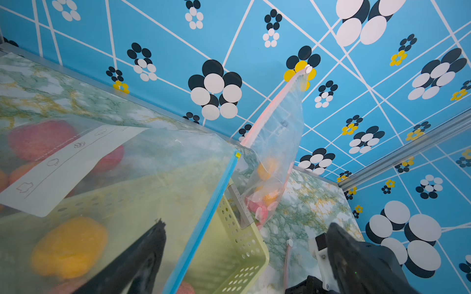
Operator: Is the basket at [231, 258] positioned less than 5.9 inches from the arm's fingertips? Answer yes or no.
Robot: No.
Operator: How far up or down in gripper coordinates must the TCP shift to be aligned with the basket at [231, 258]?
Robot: 10.8 inches down.
